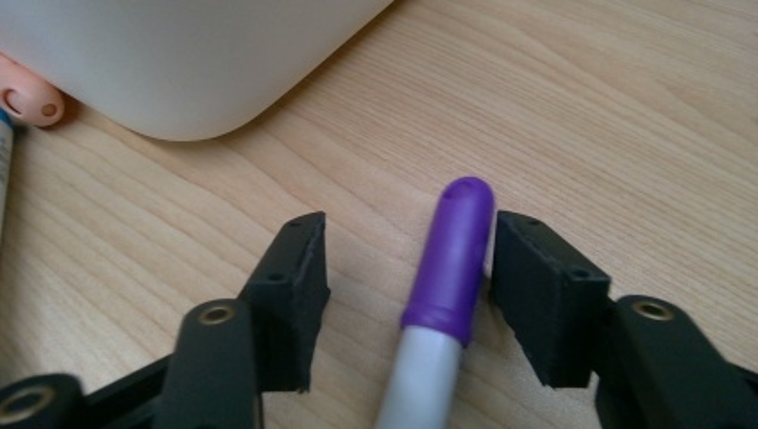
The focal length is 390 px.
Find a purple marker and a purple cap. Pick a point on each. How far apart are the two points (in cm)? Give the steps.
Purple marker: pixel (438, 315), depth ≈ 8.1 cm
Purple cap: pixel (451, 270), depth ≈ 8.6 cm
Offset in the image plane ≈ 0.9 cm
Depth offset = 8.6 − 8.1 = 0.5 cm
Total distance = √(offset in the image plane² + depth offset²) = √(0.9² + 0.5²) = 1.0 cm
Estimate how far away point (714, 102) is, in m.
0.15
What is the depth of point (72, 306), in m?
0.10
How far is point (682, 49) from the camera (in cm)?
16.3
